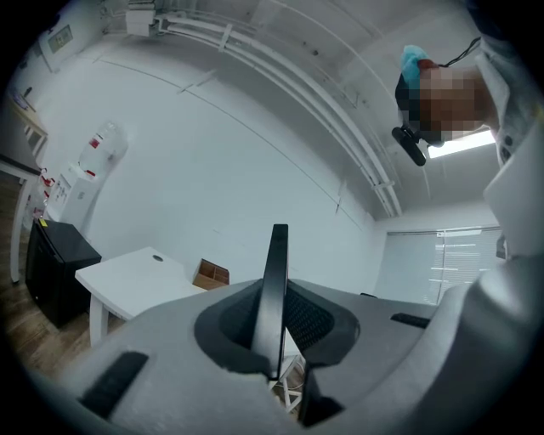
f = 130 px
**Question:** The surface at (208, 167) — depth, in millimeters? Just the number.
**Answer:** 1058

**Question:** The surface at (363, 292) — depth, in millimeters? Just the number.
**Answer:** 1900

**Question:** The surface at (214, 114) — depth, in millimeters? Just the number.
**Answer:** 1114

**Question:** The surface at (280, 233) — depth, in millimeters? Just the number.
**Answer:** 128

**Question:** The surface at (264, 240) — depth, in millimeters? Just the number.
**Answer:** 1242

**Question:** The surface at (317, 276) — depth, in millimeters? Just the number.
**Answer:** 1518

